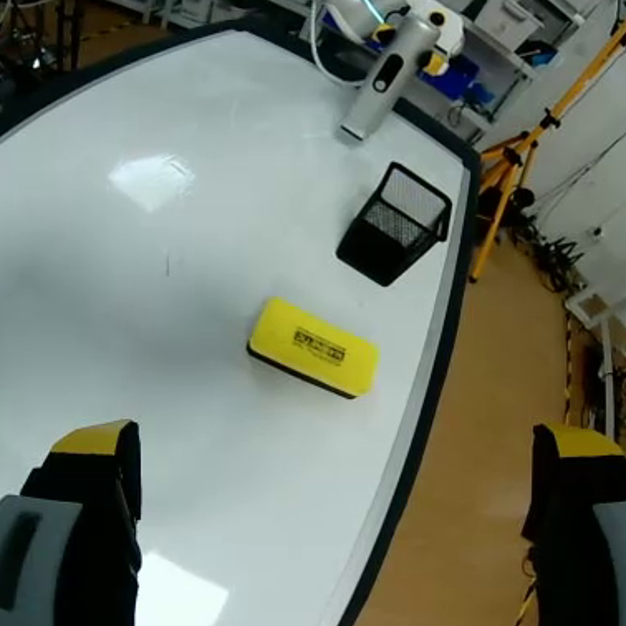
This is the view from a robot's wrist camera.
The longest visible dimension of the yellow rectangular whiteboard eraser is 11 cm.
